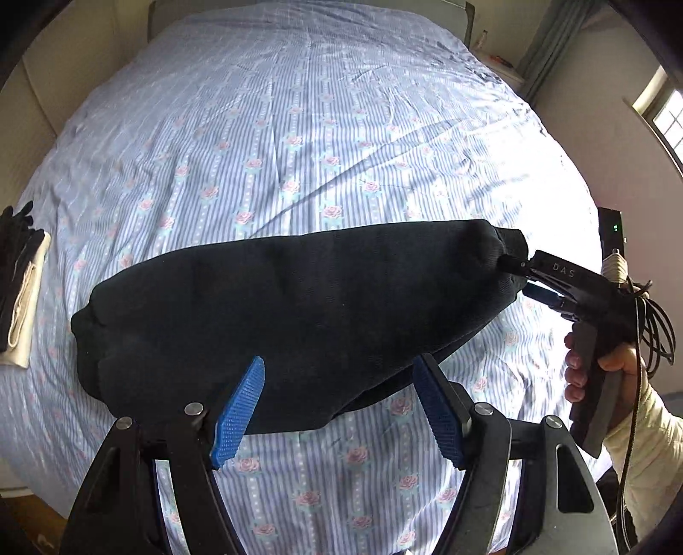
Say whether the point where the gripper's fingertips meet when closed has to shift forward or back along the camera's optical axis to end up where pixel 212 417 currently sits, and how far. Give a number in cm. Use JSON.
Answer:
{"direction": "back", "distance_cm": 5.7}

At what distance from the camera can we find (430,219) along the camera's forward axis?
1.024 feet

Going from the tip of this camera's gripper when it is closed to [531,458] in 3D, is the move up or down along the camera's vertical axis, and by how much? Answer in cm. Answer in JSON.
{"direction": "down", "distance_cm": 2.1}

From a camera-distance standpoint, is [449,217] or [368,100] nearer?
[449,217]

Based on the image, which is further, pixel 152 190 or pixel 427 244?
pixel 152 190

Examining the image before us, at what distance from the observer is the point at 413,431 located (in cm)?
22.8

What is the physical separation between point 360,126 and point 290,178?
0.160 meters

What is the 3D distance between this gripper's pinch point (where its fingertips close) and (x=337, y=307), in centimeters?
9.0

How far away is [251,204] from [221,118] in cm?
20.4

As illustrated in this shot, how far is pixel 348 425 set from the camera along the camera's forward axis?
0.738 ft

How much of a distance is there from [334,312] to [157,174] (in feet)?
1.061

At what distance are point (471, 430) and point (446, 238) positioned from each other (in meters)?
0.215

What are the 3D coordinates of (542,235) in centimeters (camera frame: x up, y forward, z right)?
(9.1, 33.8, 34.5)

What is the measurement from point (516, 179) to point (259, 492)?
0.603 metres

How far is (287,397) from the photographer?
196 mm

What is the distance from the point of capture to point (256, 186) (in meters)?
0.295

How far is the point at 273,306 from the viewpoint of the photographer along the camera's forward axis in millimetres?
213

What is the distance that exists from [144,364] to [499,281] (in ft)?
1.146

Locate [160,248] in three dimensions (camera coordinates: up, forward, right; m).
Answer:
(0.048, 0.252, -0.206)

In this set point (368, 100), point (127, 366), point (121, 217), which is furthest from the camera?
point (368, 100)

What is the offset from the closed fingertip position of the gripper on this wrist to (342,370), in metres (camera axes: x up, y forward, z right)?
(-0.032, 0.077, 0.003)

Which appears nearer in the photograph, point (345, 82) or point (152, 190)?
point (152, 190)

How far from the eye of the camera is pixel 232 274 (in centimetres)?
21.5

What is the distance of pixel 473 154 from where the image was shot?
37.7 cm

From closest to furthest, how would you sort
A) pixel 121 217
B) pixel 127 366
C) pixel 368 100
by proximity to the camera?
pixel 127 366, pixel 121 217, pixel 368 100

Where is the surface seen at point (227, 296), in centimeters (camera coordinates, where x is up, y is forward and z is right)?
(-0.6, 21.0, -9.5)

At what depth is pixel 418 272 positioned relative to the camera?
0.234 m
